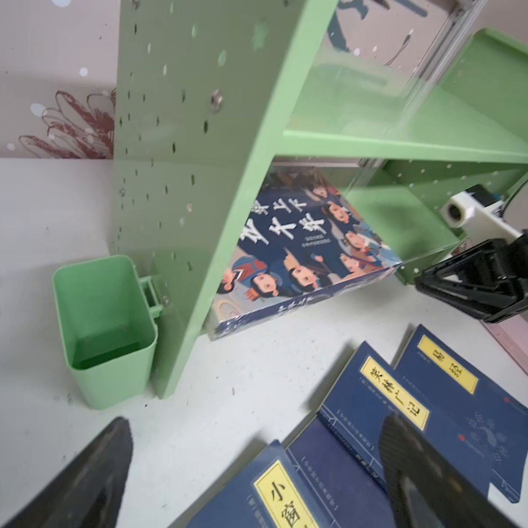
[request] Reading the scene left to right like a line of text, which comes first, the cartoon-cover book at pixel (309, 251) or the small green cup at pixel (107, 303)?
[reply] the small green cup
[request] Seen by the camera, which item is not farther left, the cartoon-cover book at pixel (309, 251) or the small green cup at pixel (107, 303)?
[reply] the cartoon-cover book
